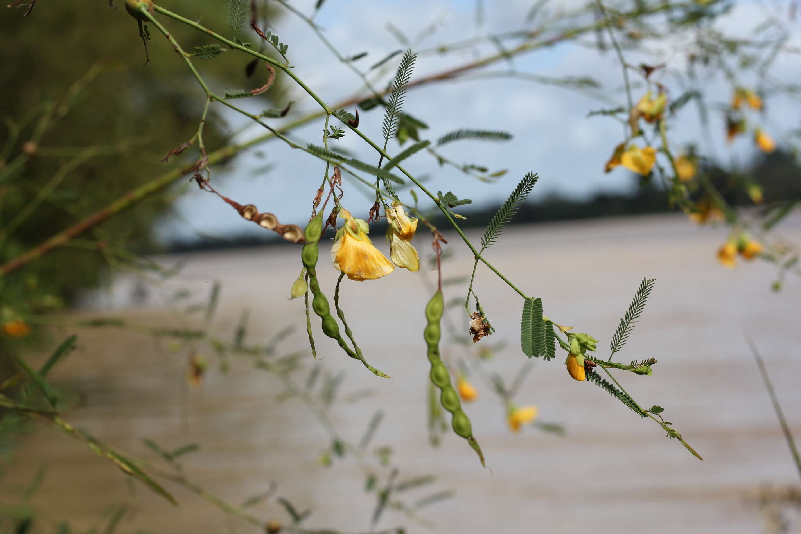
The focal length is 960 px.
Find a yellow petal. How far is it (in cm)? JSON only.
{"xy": [359, 258], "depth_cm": 29.1}
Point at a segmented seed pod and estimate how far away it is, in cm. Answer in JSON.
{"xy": [444, 374], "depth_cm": 29.9}
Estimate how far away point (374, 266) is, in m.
0.290
